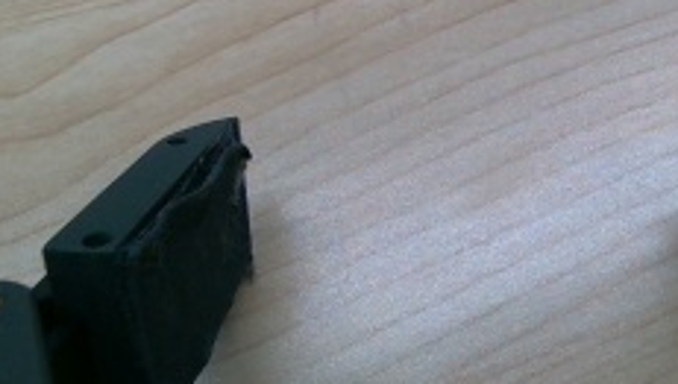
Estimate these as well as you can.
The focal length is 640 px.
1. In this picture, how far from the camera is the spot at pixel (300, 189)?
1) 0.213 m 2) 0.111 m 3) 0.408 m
2
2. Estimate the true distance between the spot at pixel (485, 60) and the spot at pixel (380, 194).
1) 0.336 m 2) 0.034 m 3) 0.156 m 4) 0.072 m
2
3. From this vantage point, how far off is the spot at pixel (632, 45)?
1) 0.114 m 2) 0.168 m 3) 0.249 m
1
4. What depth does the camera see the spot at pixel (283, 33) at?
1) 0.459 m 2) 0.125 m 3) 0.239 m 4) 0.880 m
2
